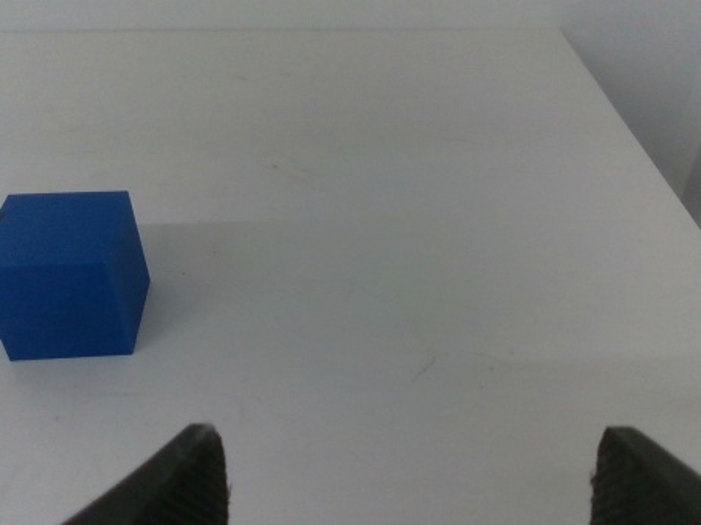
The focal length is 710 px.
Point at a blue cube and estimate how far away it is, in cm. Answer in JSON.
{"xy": [63, 274], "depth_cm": 27.5}
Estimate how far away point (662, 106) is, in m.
0.68
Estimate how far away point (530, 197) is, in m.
0.41
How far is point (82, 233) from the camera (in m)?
0.29
